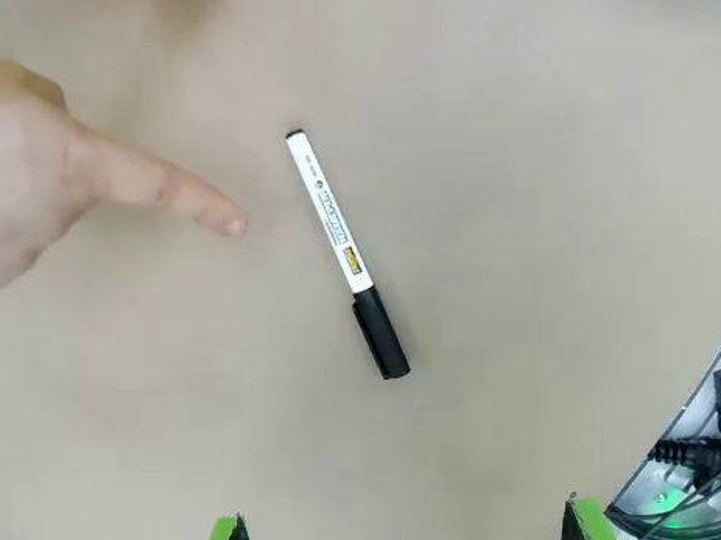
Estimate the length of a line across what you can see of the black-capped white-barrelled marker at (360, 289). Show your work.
Physical size ≈ 13.7 cm
Edges: (292, 132), (398, 376)
Size in pixels = √((398 − 292)² + (376 − 132)²) = 266 px
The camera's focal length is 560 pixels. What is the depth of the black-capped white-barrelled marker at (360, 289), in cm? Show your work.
Distance = focal length × physical size ÷ size in pixels = 560 × 13.7 ÷ 266 = 28.8 cm
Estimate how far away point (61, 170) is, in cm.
16.4
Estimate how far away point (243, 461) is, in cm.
33.2
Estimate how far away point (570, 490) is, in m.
0.319
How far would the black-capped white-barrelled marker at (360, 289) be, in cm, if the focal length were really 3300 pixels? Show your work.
Distance = focal length × physical size ÷ size in pixels = 3300 × 13.7 ÷ 266 = 170.0 cm
